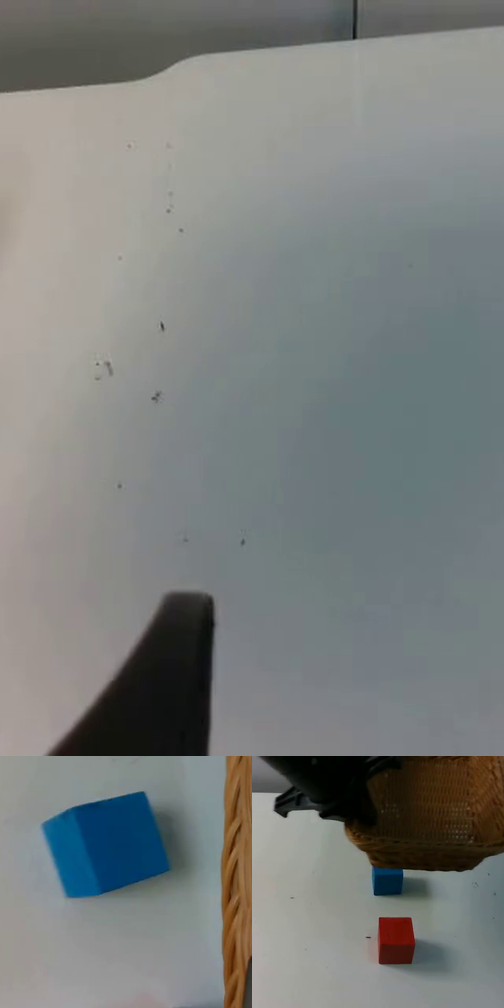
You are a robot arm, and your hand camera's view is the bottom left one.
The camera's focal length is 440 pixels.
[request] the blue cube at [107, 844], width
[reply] 7.1 centimetres
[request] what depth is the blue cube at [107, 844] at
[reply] 25.5 centimetres
